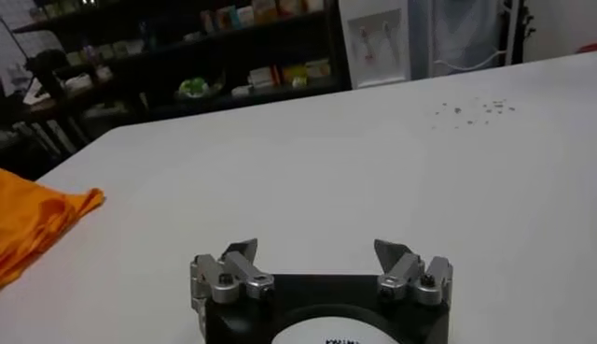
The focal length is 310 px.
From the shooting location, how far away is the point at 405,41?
1.424 metres

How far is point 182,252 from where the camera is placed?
360 millimetres

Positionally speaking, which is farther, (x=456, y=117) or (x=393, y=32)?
(x=393, y=32)

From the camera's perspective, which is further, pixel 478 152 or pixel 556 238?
pixel 478 152

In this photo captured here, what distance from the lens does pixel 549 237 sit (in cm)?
25.7

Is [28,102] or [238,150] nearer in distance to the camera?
[238,150]

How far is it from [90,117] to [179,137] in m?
2.269

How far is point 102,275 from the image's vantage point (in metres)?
0.364

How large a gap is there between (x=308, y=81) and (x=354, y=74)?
328 millimetres

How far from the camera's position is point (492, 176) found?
335mm

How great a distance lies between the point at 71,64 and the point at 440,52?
267.1cm

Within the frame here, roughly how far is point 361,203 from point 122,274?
11.36 inches

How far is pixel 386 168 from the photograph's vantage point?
1.293 ft

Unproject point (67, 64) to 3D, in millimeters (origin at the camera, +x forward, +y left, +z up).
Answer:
(2389, 1830, 859)

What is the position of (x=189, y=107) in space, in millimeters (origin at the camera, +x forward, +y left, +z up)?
(1975, 720, 437)

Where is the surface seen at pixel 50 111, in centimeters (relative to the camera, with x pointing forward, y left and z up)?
(151.0, 123.9, 31.3)

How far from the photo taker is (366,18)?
4.549 ft

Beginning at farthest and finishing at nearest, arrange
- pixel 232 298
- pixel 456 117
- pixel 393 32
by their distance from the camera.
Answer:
pixel 393 32 → pixel 456 117 → pixel 232 298

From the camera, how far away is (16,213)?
1.530ft

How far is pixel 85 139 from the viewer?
2577mm

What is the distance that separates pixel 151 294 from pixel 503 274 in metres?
0.328

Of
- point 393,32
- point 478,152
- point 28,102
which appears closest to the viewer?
point 478,152

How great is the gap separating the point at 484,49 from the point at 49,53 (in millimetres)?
2980
